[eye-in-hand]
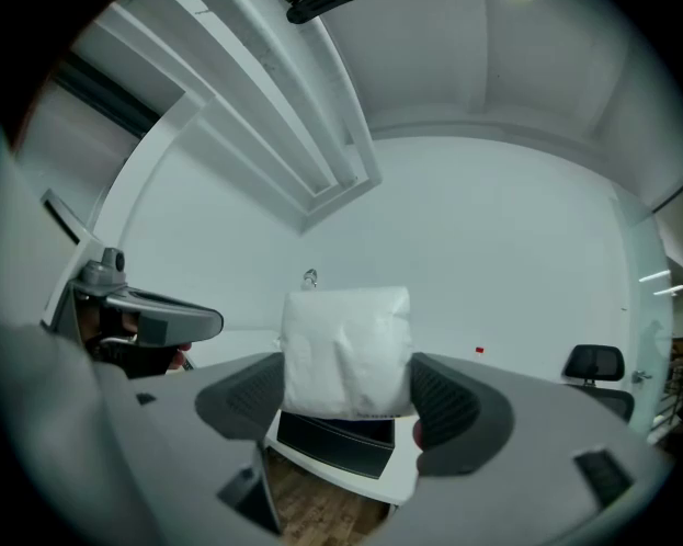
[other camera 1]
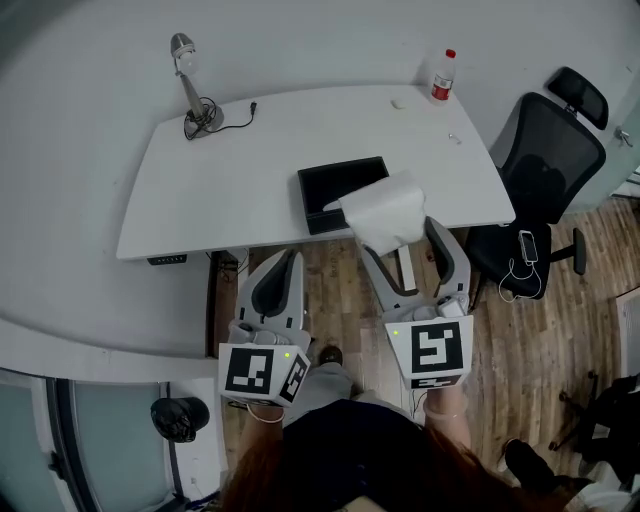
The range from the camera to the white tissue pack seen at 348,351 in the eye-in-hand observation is 0.085 m.
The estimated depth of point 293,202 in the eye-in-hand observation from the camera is 1.093 m.
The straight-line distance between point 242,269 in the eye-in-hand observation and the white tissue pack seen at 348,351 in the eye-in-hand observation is 0.932 m.
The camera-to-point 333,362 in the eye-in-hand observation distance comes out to 0.084 m.
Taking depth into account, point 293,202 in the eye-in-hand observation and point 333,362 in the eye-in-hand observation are 1.197 m apart.
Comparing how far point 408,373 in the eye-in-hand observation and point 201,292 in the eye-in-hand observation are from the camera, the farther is point 201,292 in the eye-in-hand observation.
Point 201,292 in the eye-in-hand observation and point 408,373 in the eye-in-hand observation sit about 0.902 m from each other.
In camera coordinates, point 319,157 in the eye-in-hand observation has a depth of 1.048 m.
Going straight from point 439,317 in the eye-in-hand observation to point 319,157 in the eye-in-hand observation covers 1.264 m.
